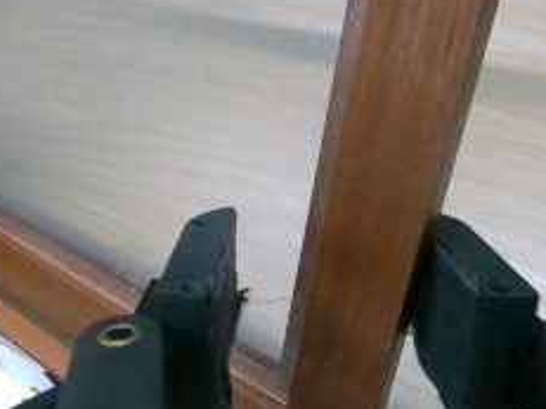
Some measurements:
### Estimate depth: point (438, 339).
8.0 centimetres

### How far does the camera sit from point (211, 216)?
9.5 centimetres

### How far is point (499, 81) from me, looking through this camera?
24.2 centimetres

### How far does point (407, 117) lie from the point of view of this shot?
7.5 centimetres

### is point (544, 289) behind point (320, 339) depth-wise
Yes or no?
yes

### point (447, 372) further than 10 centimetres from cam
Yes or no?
no

